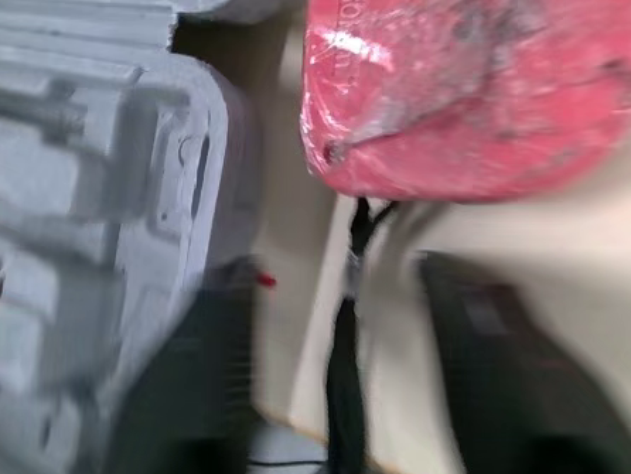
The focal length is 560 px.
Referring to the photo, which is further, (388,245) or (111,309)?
(111,309)

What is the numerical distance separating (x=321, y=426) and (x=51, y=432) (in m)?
0.076

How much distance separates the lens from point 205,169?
10.6 cm

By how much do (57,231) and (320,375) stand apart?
0.076 meters

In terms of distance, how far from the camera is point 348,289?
0.115 m

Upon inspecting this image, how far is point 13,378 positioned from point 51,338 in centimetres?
1.7

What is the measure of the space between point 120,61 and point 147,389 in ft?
0.243

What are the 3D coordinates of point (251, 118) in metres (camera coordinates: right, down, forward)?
(-0.013, -0.024, 0.114)

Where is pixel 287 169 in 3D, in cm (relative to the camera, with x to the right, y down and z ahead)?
(-0.6, -1.5, 11.9)

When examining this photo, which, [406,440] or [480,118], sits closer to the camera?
[480,118]

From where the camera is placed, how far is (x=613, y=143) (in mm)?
84

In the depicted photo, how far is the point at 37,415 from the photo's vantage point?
145 millimetres

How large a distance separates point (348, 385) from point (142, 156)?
70 mm

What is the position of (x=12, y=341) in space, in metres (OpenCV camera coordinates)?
(-0.078, 0.027, 0.140)

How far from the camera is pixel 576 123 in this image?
0.275ft

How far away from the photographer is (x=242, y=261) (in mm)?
95

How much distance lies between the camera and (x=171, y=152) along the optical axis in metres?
0.128

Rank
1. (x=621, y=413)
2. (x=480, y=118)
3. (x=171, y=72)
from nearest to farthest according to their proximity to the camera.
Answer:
1. (x=621, y=413)
2. (x=480, y=118)
3. (x=171, y=72)

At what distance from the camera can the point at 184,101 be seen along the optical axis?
0.115 metres

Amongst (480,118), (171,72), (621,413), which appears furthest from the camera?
(171,72)

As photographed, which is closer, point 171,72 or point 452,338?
point 452,338

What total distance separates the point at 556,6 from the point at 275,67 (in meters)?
0.059

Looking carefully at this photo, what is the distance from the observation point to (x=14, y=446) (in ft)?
0.496
